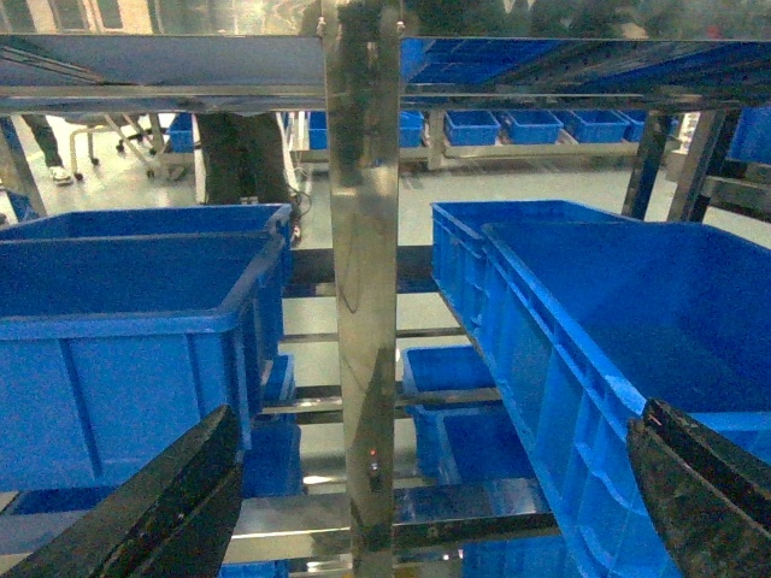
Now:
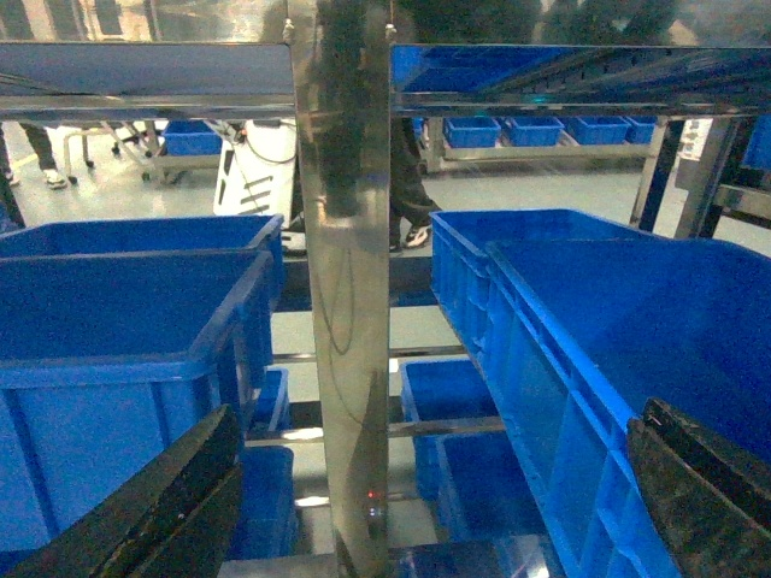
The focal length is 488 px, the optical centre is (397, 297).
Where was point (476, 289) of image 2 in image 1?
[473, 270]
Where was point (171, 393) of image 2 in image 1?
[203, 344]
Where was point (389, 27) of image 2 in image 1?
[399, 23]
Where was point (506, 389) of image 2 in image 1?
[500, 357]
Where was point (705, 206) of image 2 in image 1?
[693, 197]
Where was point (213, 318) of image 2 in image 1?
[239, 282]
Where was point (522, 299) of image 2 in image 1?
[514, 271]
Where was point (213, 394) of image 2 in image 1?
[238, 350]
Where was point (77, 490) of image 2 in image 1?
[118, 433]
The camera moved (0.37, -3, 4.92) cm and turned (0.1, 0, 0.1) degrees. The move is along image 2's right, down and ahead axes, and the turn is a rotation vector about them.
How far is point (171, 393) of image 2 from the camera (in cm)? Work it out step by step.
In image 1: (203, 344)
Lens distortion: small
Corrected for the turn = (203, 344) rotated by (-0.1, 0, -0.1) degrees = (203, 345)
Parallax in y = 345 − 393 = -48 px
Pixels from centre = 345 − 297 = 48 px
Depth = (focal length × move down − pixels from centre × move ahead) / parallax = (488 × (-3) − 48 × 4.92) / (-48) = (-1464 − 236.16) / (-48) = -1700.16 / (-48) = 35.4 cm
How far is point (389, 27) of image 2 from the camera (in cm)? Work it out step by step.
In image 1: (399, 23)
Lens distortion: small
Corrected for the turn = (399, 23) rotated by (-0.1, 0, -0.1) degrees = (399, 24)
Parallax in x = 399 − 389 = 10 px
Pixels from centre = 399 − 397 = 2 px
Depth = (focal length × move right − pixels from centre × move ahead) / parallax = (488 × 0.37 − 2 × 4.92) / 10 = (180.56 − 9.84) / 10 = 170.72 / 10 = 17.1 cm
